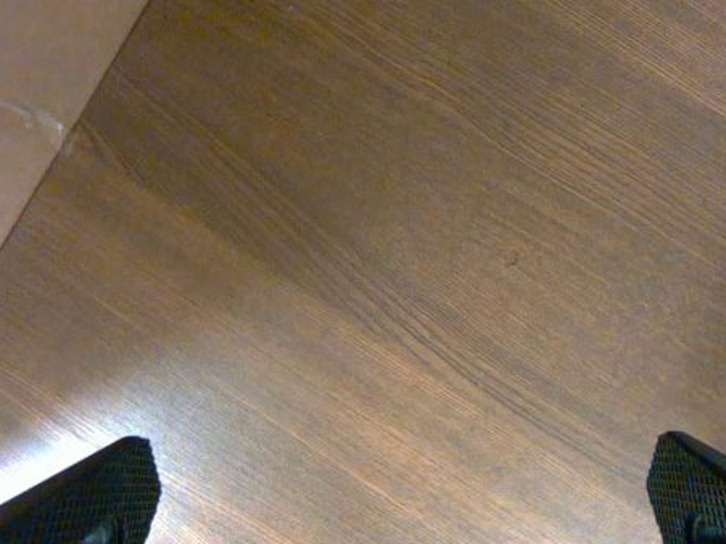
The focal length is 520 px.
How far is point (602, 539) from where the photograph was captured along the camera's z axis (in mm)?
370

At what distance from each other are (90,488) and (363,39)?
39.8 cm

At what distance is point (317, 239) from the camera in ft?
1.352

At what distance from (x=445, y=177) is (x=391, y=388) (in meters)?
0.166

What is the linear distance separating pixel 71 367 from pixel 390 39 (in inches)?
14.42

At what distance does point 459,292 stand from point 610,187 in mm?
138

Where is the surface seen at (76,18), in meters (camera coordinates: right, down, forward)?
(-0.209, -0.186, 0.401)

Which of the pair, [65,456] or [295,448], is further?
[65,456]

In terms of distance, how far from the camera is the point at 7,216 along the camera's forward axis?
44.5 centimetres

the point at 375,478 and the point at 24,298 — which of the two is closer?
the point at 375,478

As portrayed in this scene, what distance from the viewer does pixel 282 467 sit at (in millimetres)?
411

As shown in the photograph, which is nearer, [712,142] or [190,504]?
[712,142]

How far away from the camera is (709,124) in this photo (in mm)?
368

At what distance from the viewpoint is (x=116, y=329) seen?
1.430 ft

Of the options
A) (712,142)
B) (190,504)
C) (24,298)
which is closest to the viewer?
(712,142)

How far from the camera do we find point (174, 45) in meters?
0.437

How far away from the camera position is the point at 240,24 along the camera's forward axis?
1.407 feet

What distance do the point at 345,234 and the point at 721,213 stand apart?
0.928 feet

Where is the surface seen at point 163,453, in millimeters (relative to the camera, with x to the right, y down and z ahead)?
(-157, 144, 426)

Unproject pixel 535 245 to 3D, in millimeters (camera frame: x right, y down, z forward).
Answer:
(130, -20, 386)

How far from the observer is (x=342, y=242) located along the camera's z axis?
0.409m

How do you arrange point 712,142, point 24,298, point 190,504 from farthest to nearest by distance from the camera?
point 24,298 → point 190,504 → point 712,142

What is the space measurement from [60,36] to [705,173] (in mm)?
484
